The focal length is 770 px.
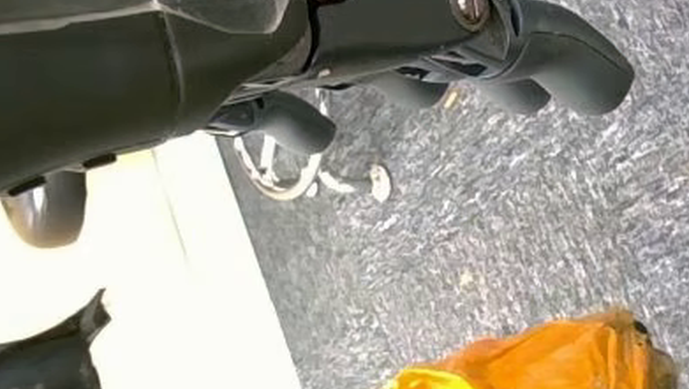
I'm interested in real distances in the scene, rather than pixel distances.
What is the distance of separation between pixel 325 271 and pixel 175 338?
0.956 ft

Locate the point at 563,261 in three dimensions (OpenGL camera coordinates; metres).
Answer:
(0.236, -0.072, -0.801)

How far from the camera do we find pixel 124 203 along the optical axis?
4.464 feet

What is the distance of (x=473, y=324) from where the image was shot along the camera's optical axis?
3.084 ft

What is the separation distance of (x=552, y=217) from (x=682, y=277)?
0.557ft

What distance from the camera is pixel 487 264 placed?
35.87 inches

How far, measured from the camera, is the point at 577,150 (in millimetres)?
773

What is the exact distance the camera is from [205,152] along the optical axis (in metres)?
1.49

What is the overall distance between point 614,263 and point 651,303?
56mm

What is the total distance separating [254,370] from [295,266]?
210mm

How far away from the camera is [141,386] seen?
1248 millimetres

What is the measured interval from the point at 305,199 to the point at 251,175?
182mm

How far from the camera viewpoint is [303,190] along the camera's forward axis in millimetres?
1261

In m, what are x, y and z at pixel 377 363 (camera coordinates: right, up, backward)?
(0.052, -0.257, -1.139)

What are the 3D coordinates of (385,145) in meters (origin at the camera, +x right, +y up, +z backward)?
(0.058, 0.065, -1.062)

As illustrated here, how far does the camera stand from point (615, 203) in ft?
2.41

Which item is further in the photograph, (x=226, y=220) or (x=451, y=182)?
(x=226, y=220)

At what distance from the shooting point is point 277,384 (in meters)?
1.39

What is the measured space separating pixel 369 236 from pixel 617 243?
45.1cm
